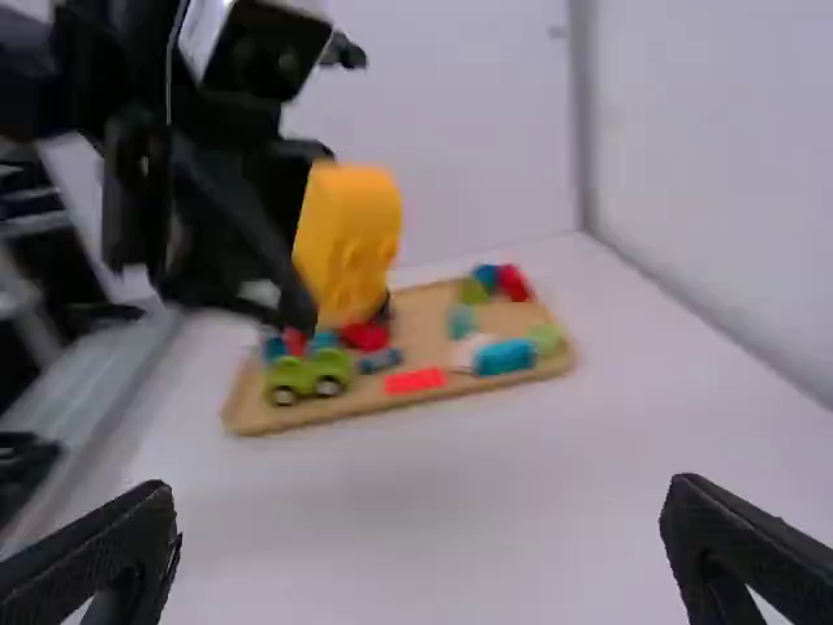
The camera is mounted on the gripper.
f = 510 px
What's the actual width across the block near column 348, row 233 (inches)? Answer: 1.4
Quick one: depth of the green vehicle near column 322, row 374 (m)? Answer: 0.545
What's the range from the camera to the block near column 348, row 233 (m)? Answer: 0.172
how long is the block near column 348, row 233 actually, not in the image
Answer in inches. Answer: 2.3
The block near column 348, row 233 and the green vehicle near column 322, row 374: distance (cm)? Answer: 39.1
